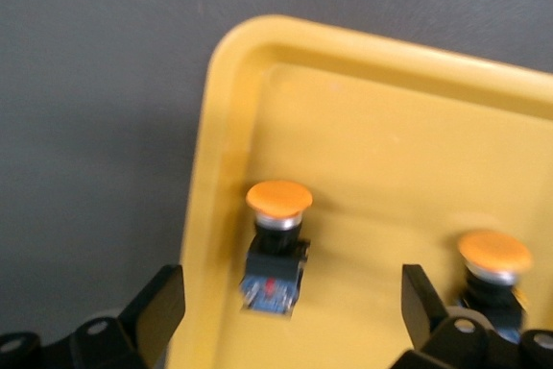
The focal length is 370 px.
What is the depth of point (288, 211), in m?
0.21
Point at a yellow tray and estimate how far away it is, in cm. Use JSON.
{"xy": [419, 145], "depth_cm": 23.5}
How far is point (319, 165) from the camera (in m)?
0.24
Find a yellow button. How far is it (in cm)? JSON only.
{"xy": [274, 198], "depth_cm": 22.2}
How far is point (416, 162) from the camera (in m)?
0.24
